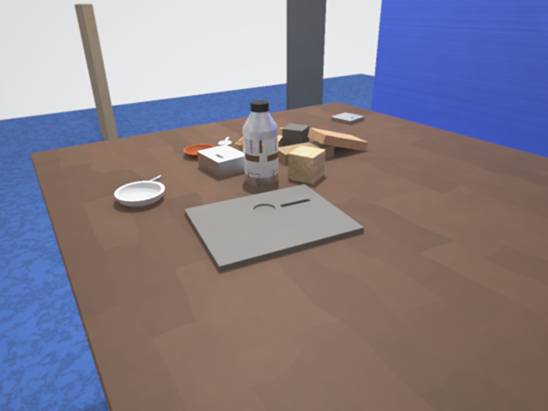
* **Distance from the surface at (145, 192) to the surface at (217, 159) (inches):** 5.2
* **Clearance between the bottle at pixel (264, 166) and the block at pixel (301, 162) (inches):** 0.7
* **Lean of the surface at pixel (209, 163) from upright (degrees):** 1
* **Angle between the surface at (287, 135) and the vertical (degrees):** 0
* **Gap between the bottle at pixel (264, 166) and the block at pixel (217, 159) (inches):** 0.7
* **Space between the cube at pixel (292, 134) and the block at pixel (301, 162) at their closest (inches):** 4.1
